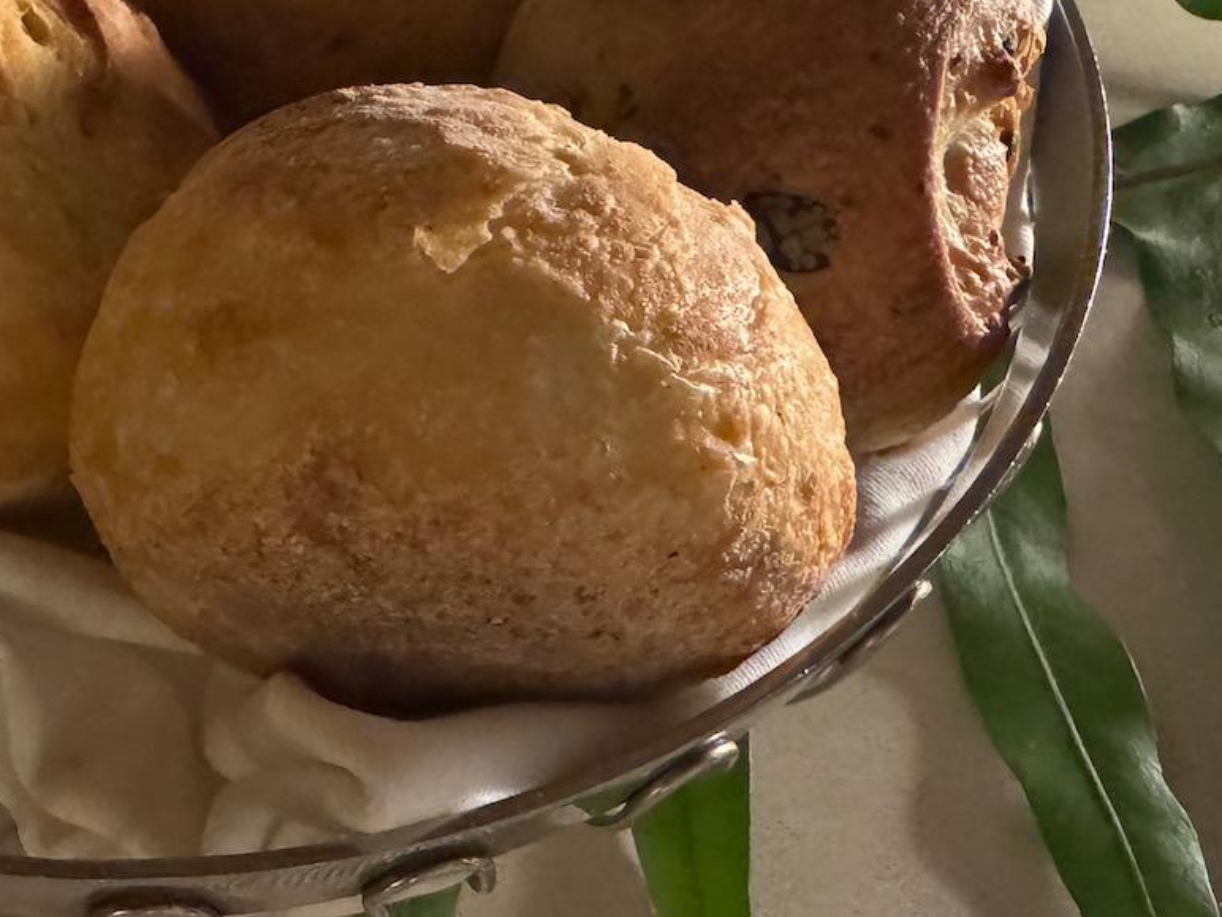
(1) how wide the golden brown bread roll at (456, 407) is? [inches]
Solution: My estimate is 3.0 inches.
